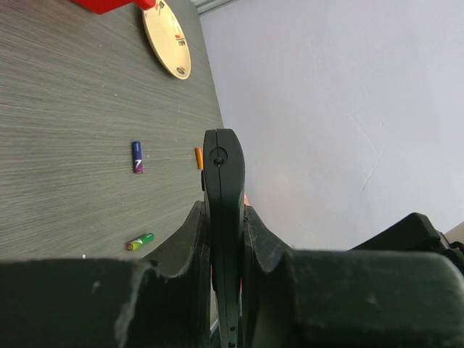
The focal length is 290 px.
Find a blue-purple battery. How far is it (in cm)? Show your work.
Location: (135, 145)
Opposite edges: (136, 141), (138, 173)
Span in the image = √((138 - 136)² + (173 - 141)²) = 32 px
Actual span ≈ 4.3 cm
Depth = focal length × actual span / span in the image = 290 × 4.3 / 32 = 39.0 cm
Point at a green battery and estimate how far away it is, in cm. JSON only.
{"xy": [143, 239], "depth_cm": 34.3}
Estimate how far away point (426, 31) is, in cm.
65.1
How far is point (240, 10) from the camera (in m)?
0.777
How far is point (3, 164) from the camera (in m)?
0.219
